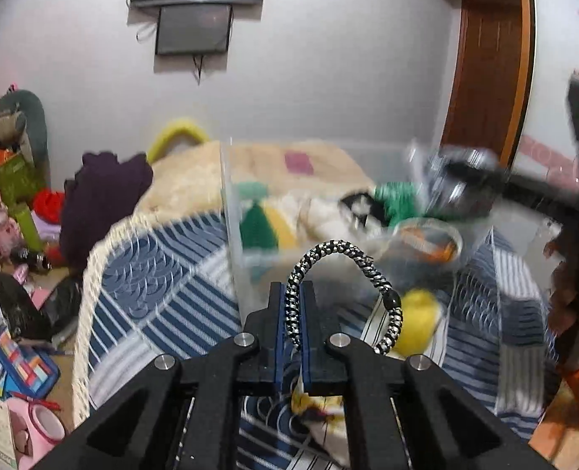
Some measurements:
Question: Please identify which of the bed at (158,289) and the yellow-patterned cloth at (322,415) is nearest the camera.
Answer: The yellow-patterned cloth.

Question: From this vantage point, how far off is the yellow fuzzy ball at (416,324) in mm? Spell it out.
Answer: One hundred fifty-five millimetres.

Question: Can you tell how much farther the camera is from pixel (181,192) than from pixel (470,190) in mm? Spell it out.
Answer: Three hundred ninety-five millimetres.

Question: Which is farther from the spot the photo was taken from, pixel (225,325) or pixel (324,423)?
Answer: Pixel (225,325).

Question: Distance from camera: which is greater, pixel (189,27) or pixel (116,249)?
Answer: Pixel (189,27).

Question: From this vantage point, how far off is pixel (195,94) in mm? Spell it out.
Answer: One thousand two hundred forty-three millimetres.

